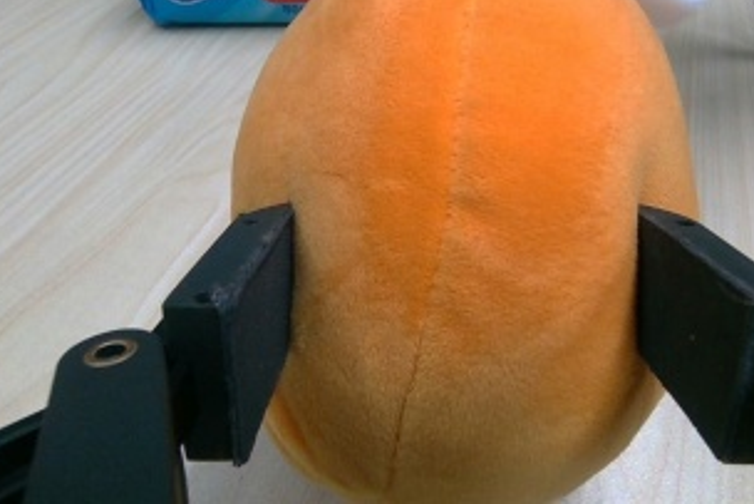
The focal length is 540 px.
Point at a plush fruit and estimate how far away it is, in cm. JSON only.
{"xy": [455, 157], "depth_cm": 8.1}
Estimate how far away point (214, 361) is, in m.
0.07
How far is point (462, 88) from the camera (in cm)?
8.2
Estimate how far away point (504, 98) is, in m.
0.08
